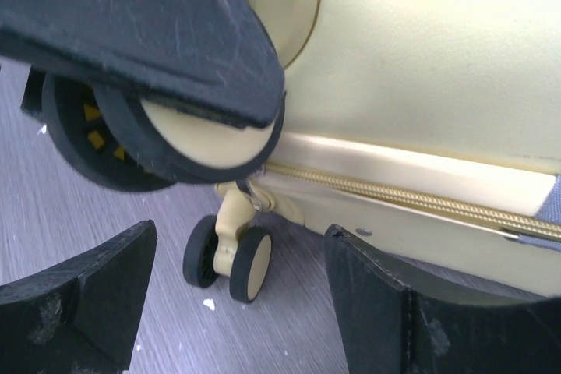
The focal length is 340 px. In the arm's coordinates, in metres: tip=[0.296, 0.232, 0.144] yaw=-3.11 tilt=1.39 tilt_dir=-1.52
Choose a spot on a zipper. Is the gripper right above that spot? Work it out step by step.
Zipper: at (516, 224)
Going straight down, the gripper lands at: (237, 232)
Gap right in the picture ≈ 0.103 m
Gap up in the picture ≈ -0.009 m (measured in the arm's xy plane; from this camera angle, the point appears above the landing spot)
Picture right, in the arm's axes = (cos(yaw), sin(yaw)) = (cos(-3.11), sin(-3.11)) = (-1.000, -0.032)
Picture up, in the arm's axes = (-sin(yaw), cos(yaw)) = (0.032, -1.000)
Move = gap right · picture right + gap up · picture up = 0.103 · (-1.000, -0.032) + (-0.009) · (0.032, -1.000) = (-0.103, 0.006) m
Goal = tip + move = (0.296, 0.232) + (-0.103, 0.006) = (0.193, 0.238) m
Length of the move = √((-0.103)² + 0.006²) = 0.103 m
Lined up (within 0.02 m)? 0.103 ≥ 0.02, so no
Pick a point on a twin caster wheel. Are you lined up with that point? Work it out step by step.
Twin caster wheel: at (235, 257)
Going straight down, the gripper lands at: (237, 232)
Gap right in the picture ≈ -0.012 m
Gap up in the picture ≈ 0.015 m (measured in the arm's xy plane; from this camera angle, the point appears below the landing spot)
Picture right, in the arm's axes = (cos(yaw), sin(yaw)) = (cos(-3.11), sin(-3.11)) = (-1.000, -0.032)
Picture up, in the arm's axes = (-sin(yaw), cos(yaw)) = (0.032, -1.000)
Move = gap right · picture right + gap up · picture up = -0.012 · (-1.000, -0.032) + 0.015 · (0.032, -1.000) = (0.012, -0.015) m
Goal = tip + move = (0.296, 0.232) + (0.012, -0.015) = (0.308, 0.217) m
Length of the move = √(0.012² + (-0.015)²) = 0.019 m
Lined up (within 0.02 m)? 0.019 < 0.02, so yes
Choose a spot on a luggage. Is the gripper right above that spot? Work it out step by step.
Luggage: at (424, 157)
Going straight down, the gripper lands at: (237, 232)
Gap right in the picture ≈ 0.071 m
Gap up in the picture ≈ 0.013 m
Picture right, in the arm's axes = (cos(yaw), sin(yaw)) = (cos(-3.11), sin(-3.11)) = (-1.000, -0.032)
Picture up, in the arm's axes = (-sin(yaw), cos(yaw)) = (0.032, -1.000)
Move = gap right · picture right + gap up · picture up = 0.071 · (-1.000, -0.032) + 0.013 · (0.032, -1.000) = (-0.071, -0.015) m
Goal = tip + move = (0.296, 0.232) + (-0.071, -0.015) = (0.225, 0.217) m
Length of the move = √((-0.071)² + (-0.015)²) = 0.073 m
Lined up (within 0.02 m)? 0.073 ≥ 0.02, so no
